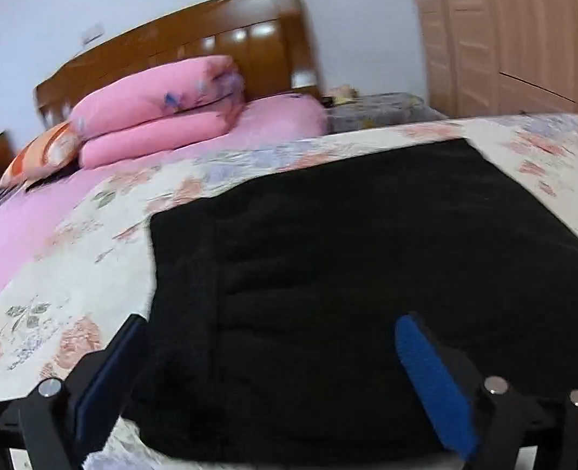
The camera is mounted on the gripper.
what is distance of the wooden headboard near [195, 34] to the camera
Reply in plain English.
Close to 1.422 meters.
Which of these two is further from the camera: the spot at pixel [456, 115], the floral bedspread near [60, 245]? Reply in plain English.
Looks like the spot at pixel [456, 115].
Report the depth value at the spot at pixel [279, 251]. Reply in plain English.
It's roughly 0.171 meters from the lens.
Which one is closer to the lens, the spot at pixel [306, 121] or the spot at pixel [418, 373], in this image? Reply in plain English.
The spot at pixel [418, 373] is nearer the lens.
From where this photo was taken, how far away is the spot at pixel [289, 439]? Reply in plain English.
The spot at pixel [289, 439] sits about 0.106 meters away.
